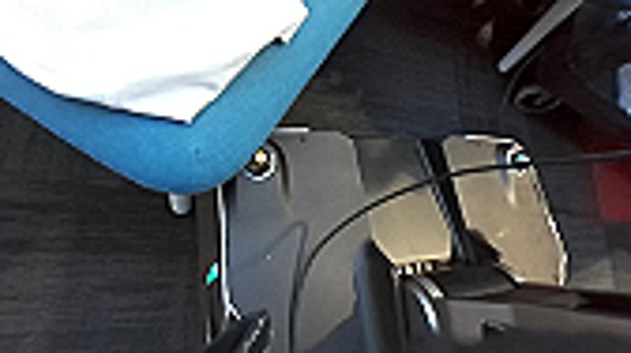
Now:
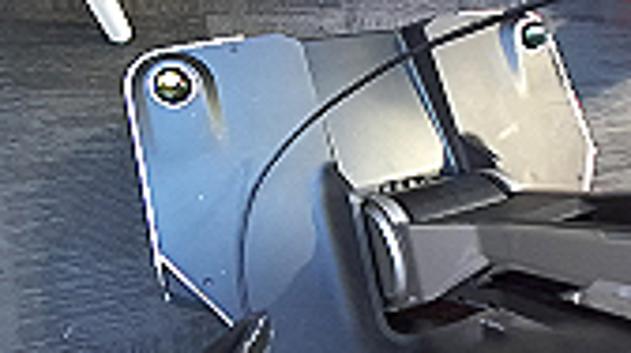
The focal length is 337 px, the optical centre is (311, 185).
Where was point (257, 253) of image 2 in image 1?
[308, 311]
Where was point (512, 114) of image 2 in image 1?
[505, 219]
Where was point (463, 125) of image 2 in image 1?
[470, 223]
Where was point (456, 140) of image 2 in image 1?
[464, 235]
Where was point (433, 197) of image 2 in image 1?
[458, 279]
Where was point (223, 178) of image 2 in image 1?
[286, 242]
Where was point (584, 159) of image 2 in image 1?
[557, 263]
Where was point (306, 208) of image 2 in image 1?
[349, 277]
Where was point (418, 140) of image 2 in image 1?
[433, 231]
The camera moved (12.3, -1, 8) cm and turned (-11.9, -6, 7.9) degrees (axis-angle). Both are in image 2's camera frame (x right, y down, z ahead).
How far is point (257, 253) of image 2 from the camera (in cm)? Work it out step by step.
Same point in image 1: (308, 311)
Lens distortion: small
With the camera's turn undone = (308, 311) rotated by (11.9, 6, -7.9) degrees = (355, 234)
Disparity in x = 355 - 257 = 98 px
Pixels from centre = 355 - 311 = 44 px
Depth = (focal length * move right - pixels from centre * move ahead) / disparity = (337 * 12.3 - 44 * 8) / 98 = (4145.1 - 352) / 98 = 3793.1 / 98 = 38.7 cm
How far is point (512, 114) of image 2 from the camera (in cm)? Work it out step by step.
Same point in image 1: (505, 219)
Lens distortion: small
With the camera's turn undone = (505, 219) rotated by (11.9, 6, -7.9) degrees = (555, 117)
Disparity in x = 555 - 512 = 43 px
Pixels from centre = 555 - 311 = 244 px
Depth = (focal length * move right - pixels from centre * move ahead) / disparity = (337 * 12.3 - 244 * 8) / 43 = (4145.1 - 1952) / 43 = 2193.1 / 43 = 51.0 cm
